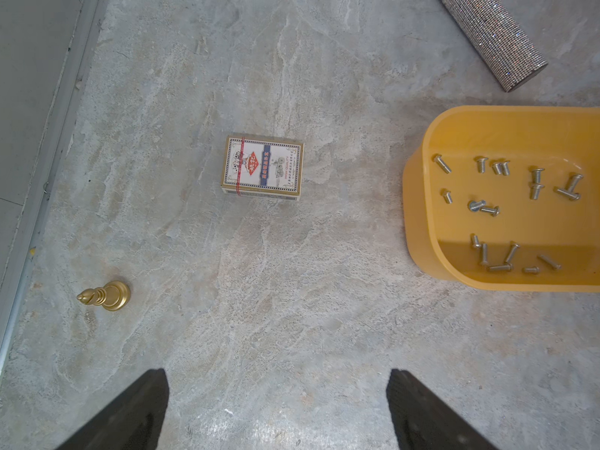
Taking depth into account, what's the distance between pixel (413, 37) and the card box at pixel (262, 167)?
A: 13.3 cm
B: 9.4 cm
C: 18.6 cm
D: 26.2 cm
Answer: D: 26.2 cm
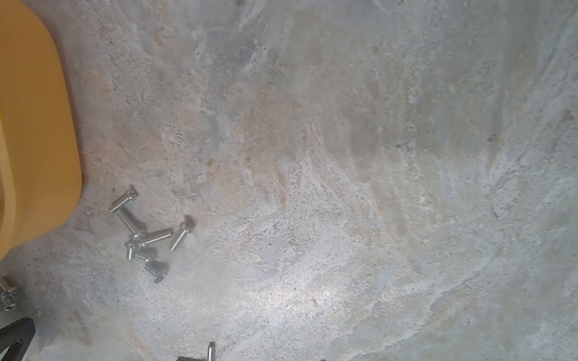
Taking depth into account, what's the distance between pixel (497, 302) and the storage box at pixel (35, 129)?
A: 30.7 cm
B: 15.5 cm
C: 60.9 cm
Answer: A: 30.7 cm
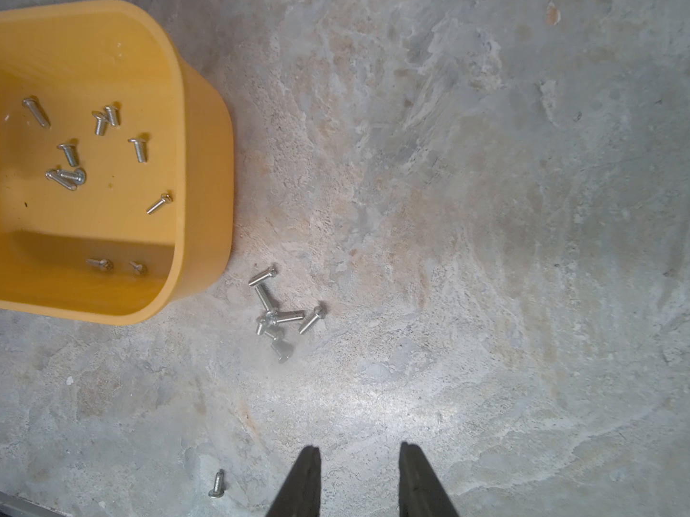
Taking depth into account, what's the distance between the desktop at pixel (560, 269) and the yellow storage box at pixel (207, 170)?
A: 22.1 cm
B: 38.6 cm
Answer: A: 22.1 cm
